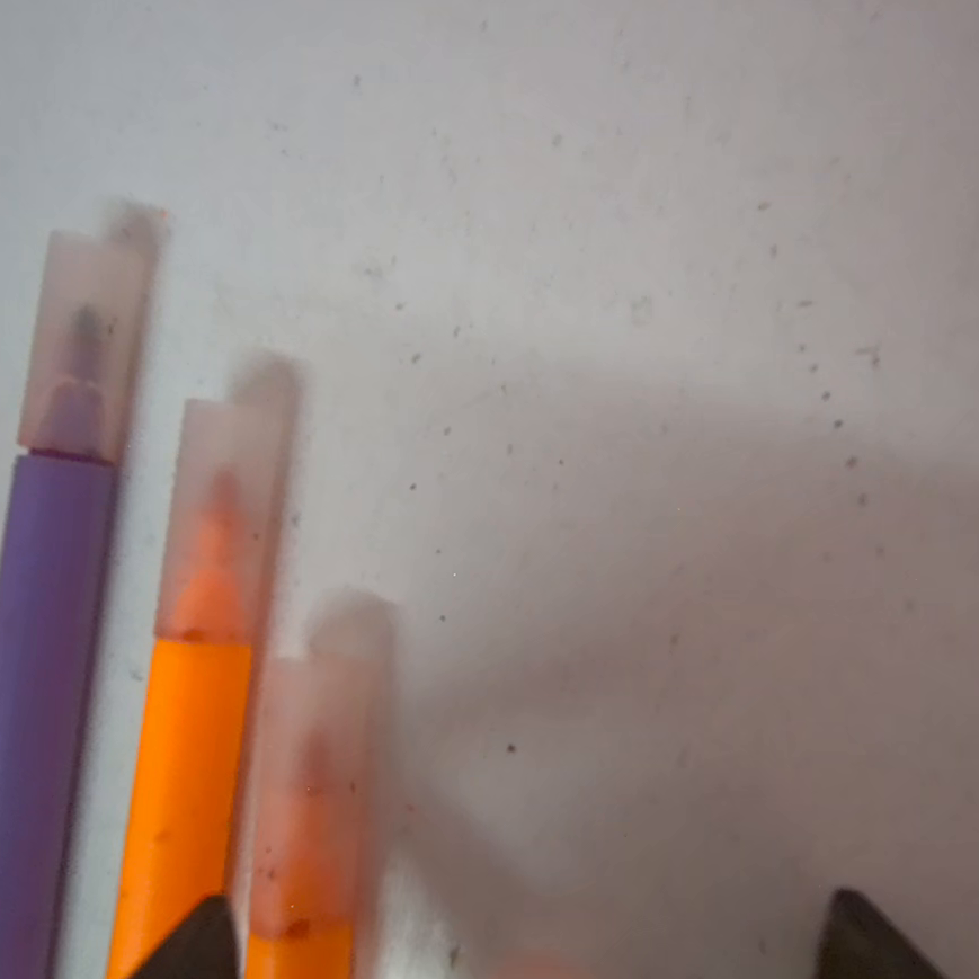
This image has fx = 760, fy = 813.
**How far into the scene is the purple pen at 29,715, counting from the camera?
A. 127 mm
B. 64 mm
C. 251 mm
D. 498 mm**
A

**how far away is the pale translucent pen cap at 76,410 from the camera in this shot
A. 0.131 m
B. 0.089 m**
A

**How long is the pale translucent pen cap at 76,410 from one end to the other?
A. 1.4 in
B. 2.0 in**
A

